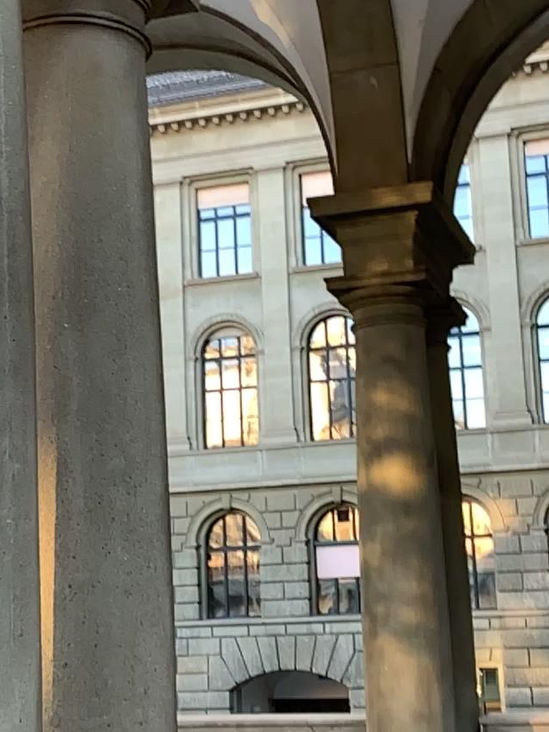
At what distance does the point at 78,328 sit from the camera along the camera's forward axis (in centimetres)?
309

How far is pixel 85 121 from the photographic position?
10.4 feet

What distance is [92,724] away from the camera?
9.66ft

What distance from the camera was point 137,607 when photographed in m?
3.02

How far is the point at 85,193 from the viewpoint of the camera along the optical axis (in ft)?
10.3
